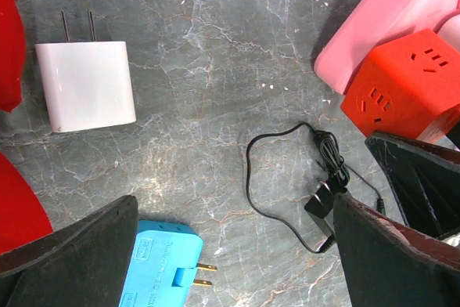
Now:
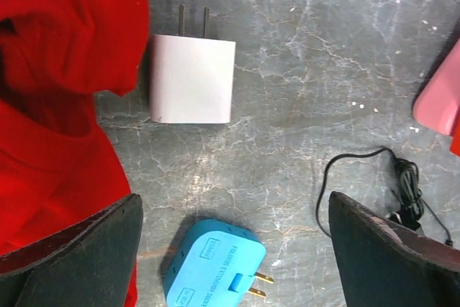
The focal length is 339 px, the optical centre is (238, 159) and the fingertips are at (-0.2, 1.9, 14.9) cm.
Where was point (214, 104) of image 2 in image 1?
[115, 105]
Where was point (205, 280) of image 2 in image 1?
[146, 281]
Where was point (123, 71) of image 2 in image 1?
[2, 86]
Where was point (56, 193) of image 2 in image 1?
out of view
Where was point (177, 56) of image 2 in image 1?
[65, 63]
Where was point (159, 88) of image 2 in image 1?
[53, 98]
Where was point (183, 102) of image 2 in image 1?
[81, 109]
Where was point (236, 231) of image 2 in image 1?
[169, 227]
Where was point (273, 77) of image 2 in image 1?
[177, 71]
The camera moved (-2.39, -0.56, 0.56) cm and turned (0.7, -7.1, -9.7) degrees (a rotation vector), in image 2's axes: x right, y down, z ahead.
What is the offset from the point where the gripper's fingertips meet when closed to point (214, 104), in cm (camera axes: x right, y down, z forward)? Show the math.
In image 1: (115, 105)
Lens distortion: small
With the camera's turn undone = (115, 105) rotated by (-0.7, 7.1, 9.7) degrees = (171, 95)
Parallax in x = 171 - 214 = -43 px
Pixels from centre = 171 - 238 = -67 px
Depth = (focal length × move right - pixels from centre × move ahead) / parallax = (339 × (-2.39) - (-67) × 0.56) / (-43) = (-810.21 - (-37.52)) / (-43) = -772.69 / (-43) = 18.0 cm
Right of the camera = (x - centre x) × depth / focal length = (214 - 238) × 18.0 / 339 = -1.3 cm
Down from the camera = (y - centre y) × depth / focal length = (104 - 159) × 18.0 / 339 = -2.9 cm
From the fingertips = (right, down, depth) - fingertips = (-1.3, -2.9, 18.0) - (-0.2, 1.9, 14.9) = (-1.1, -4.8, 3.1) cm
Between the fingers? no
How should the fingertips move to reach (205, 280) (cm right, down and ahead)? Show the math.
In image 1: (146, 281)
Lens distortion: small
With the camera's turn undone = (146, 281) rotated by (-0.7, 7.1, 9.7) degrees = (170, 269)
Parallax in x = 170 - 205 = -35 px
Pixels from centre = 170 - 238 = -68 px
Depth = (focal length × move right - pixels from centre × move ahead) / parallax = (339 × (-2.39) - (-68) × 0.56) / (-35) = (-810.21 - (-38.08)) / (-35) = -772.13 / (-35) = 22.1 cm
Right of the camera = (x - centre x) × depth / focal length = (205 - 238) × 22.1 / 339 = -2.2 cm
Down from the camera = (y - centre y) × depth / focal length = (280 - 159) × 22.1 / 339 = 7.9 cm
From the fingertips = (right, down, depth) - fingertips = (-2.2, 7.9, 22.1) - (-0.2, 1.9, 14.9) = (-2.0, 6.0, 7.2) cm
Between the fingers? no
